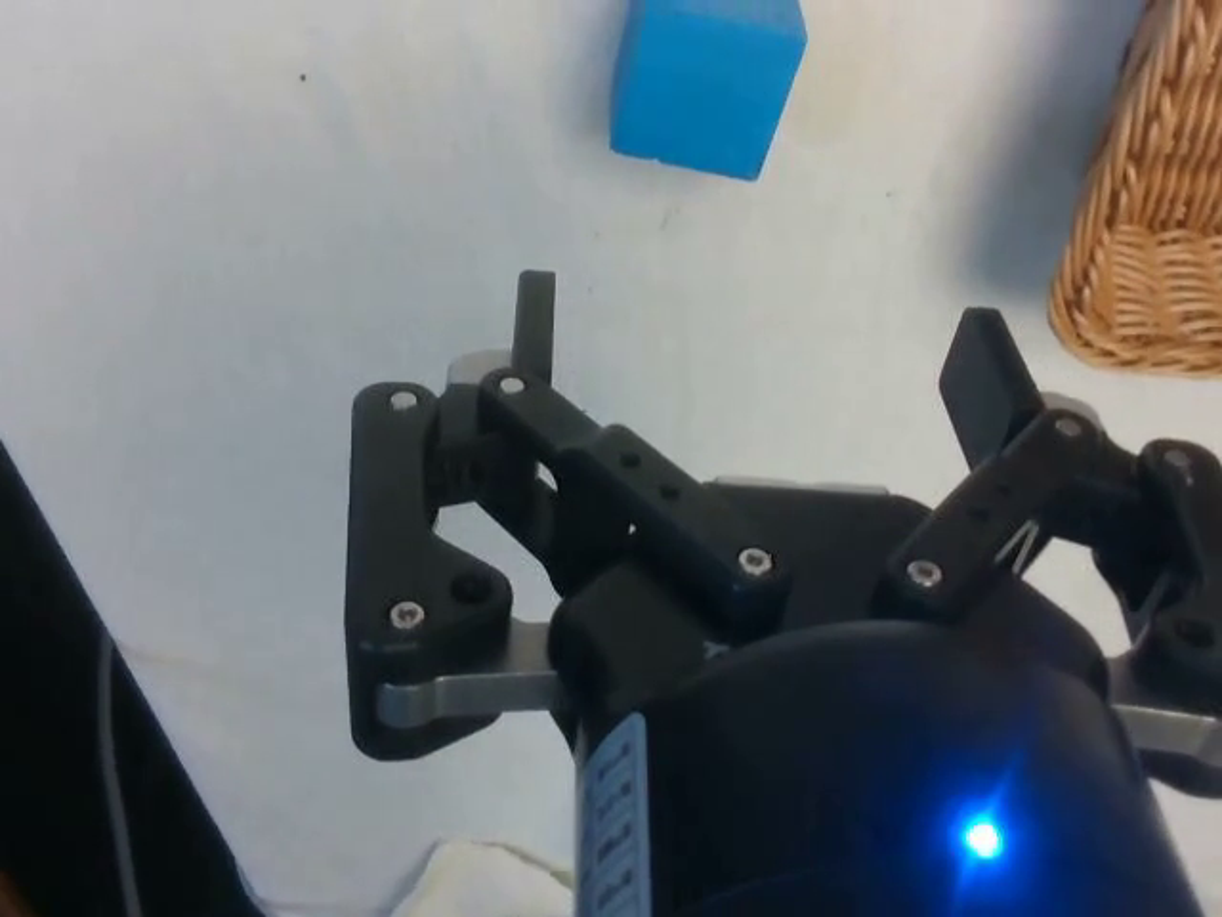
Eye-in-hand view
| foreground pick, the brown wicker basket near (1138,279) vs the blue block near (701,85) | blue block |
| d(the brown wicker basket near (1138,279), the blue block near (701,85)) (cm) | 17.9 |
